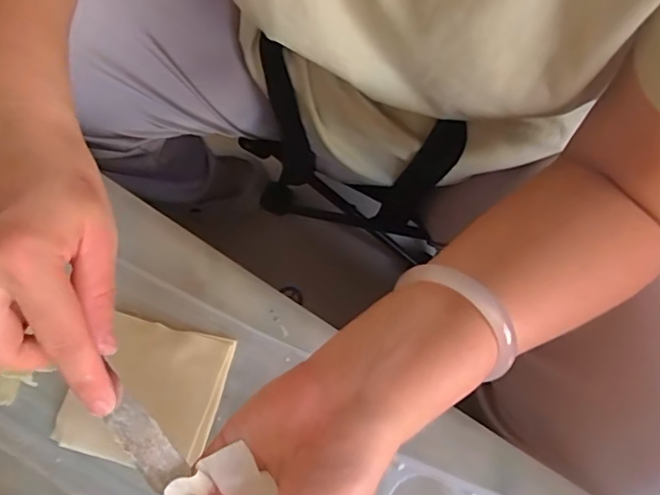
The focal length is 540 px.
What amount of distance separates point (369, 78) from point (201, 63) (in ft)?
0.66

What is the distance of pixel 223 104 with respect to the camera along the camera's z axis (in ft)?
1.68

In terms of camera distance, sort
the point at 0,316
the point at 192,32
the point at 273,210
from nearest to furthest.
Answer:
the point at 0,316 < the point at 192,32 < the point at 273,210

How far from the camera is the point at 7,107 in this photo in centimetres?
24.7

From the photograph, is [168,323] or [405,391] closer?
[405,391]

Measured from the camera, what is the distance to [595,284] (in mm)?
279

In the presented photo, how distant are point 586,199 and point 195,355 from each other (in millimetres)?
242

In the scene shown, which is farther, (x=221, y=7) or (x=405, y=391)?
(x=221, y=7)

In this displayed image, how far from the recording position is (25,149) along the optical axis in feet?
0.78

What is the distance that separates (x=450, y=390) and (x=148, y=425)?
14.7cm

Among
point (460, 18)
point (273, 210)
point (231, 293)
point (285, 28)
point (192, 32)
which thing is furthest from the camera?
point (273, 210)

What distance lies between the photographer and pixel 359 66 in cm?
33.0

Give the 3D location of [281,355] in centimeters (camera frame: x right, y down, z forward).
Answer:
(-3.1, 6.9, 33.4)

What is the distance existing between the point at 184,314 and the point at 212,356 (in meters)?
0.04

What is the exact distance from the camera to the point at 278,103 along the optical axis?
1.609 feet

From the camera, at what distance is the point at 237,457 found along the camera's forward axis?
9.75 inches

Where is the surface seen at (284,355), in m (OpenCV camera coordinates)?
(-0.029, 0.069, 0.334)

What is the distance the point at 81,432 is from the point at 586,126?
0.35 metres

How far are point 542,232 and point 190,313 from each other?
0.22 m

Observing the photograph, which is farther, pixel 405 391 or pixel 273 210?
pixel 273 210

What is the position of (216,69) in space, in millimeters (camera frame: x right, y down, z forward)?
(-100, -154, 488)

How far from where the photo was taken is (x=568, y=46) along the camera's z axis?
0.25m

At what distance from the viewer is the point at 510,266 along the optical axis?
10.68 inches
